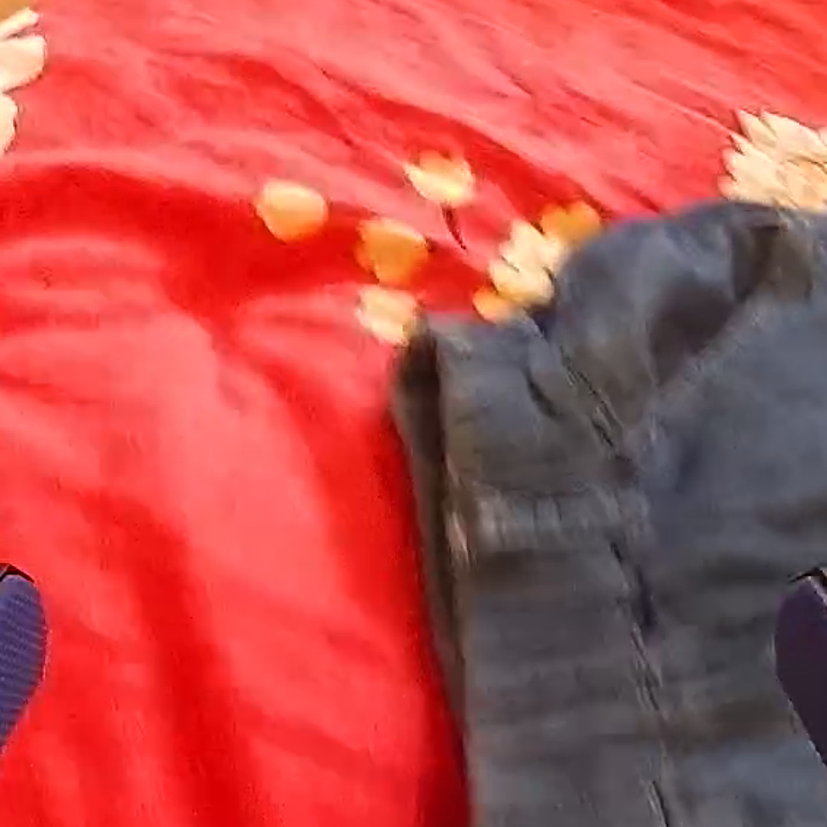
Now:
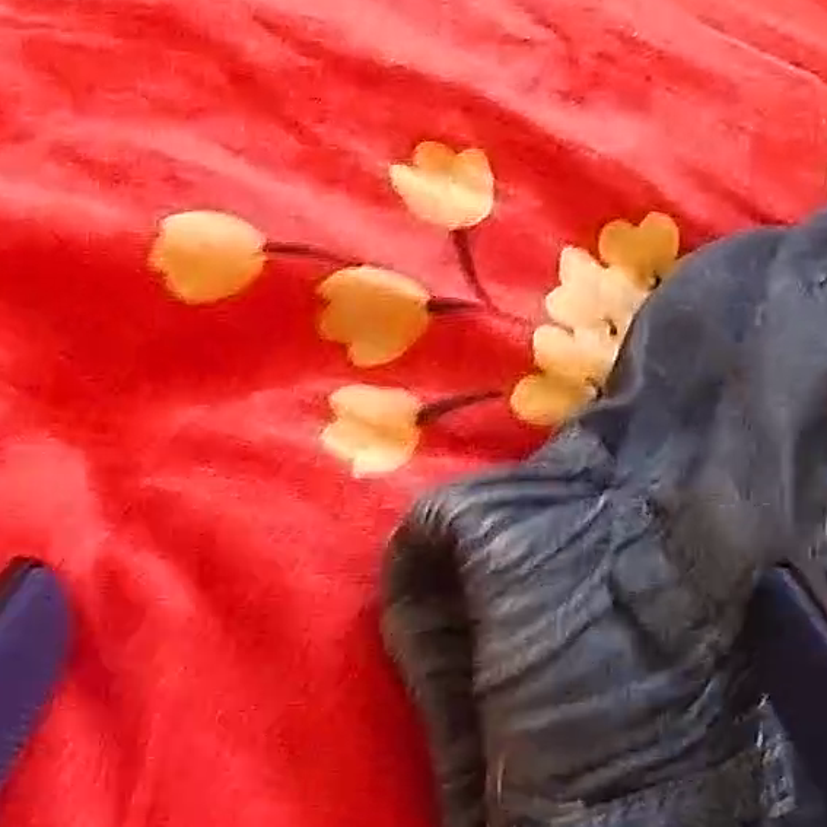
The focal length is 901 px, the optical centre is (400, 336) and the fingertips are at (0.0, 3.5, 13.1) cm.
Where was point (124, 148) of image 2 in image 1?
[236, 145]
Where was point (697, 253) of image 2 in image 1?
[610, 228]
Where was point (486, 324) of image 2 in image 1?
[463, 261]
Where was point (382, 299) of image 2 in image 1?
[399, 242]
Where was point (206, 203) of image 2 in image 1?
[290, 180]
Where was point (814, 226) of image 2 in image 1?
[693, 212]
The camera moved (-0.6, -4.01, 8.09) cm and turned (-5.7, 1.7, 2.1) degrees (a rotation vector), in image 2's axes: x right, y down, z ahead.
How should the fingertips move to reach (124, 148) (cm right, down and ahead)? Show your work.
Same point in image 1: (236, 145)
Lens distortion: small
Corrected for the turn = (236, 145) rotated by (5.7, -1.7, -2.1) degrees = (195, 54)
Shift in y = 54 - 148 = -94 px
Pixels from centre = 54 - 336 = -282 px
Depth = (focal length · move down - pixels from centre · move ahead) / shift = (901 · (-4.01) - (-282) · 8.09) / (-94) = (-3613.01 - (-2281.38)) / (-94) = -1331.63 / (-94) = 14.2 cm
Right of the camera ≈ -4.5 cm
Down from the camera ≈ -3.1 cm
From the fingertips = (right, down, depth) - fingertips = (-4.5, -3.1, 14.2) - (0.0, 3.5, 13.1) = (-4.5, -6.6, 1.1) cm
Between the fingers? no
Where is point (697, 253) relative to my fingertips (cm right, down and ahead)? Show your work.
Same point in image 1: (610, 228)
Lens distortion: small
Corrected for the turn = (610, 228) rotated by (5.7, -1.7, -2.1) degrees = (580, 129)
Shift in y = 129 - 253 = -124 px
Pixels from centre = 129 - 336 = -207 px
Depth = (focal length · move down - pixels from centre · move ahead) / shift = (901 · (-4.01) - (-207) · 8.09) / (-124) = (-3613.01 - (-1674.63)) / (-124) = -1938.38 / (-124) = 15.6 cm
Right of the camera ≈ 5.4 cm
Down from the camera ≈ -1.5 cm
From the fingertips = (right, down, depth) - fingertips = (5.4, -1.5, 15.6) - (0.0, 3.5, 13.1) = (5.4, -5.0, 2.5) cm
Between the fingers? no
